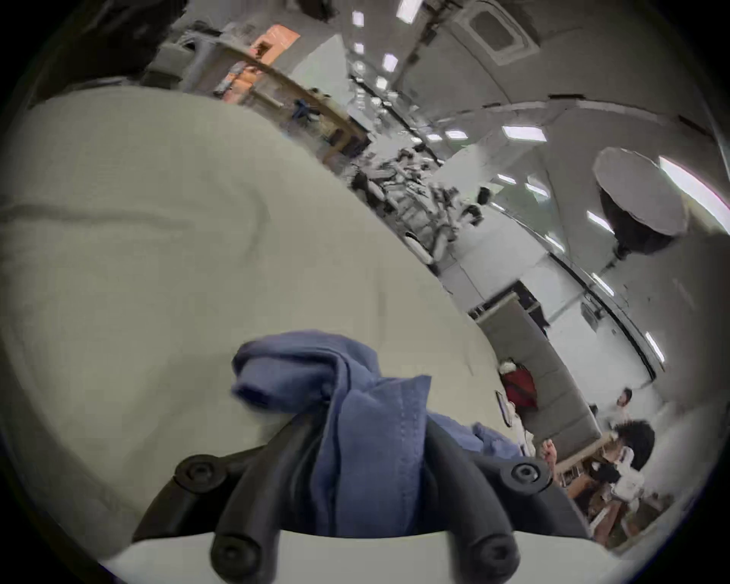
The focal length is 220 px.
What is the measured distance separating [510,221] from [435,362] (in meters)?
3.612

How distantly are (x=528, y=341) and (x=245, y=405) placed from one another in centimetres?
141.2

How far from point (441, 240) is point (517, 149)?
5142 mm

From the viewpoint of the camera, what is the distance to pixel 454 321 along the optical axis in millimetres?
883

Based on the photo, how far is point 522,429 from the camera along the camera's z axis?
707 mm

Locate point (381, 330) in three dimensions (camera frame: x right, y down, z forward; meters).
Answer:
(0.027, 0.063, 0.352)

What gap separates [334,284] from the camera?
1.082 feet

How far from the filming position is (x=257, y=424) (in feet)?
0.413

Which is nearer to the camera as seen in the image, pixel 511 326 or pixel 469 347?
pixel 469 347

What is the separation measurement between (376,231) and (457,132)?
7.196 meters

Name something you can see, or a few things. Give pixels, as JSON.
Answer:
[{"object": "shirt", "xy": [356, 395]}]

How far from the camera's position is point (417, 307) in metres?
0.592

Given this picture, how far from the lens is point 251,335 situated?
0.558 feet

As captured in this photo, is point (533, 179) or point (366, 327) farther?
point (533, 179)

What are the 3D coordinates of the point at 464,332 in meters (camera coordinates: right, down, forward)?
(0.452, 0.182, 0.911)

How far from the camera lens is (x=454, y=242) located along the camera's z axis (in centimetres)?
371.2

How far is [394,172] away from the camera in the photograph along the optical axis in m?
3.395

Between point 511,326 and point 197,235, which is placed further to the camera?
point 511,326
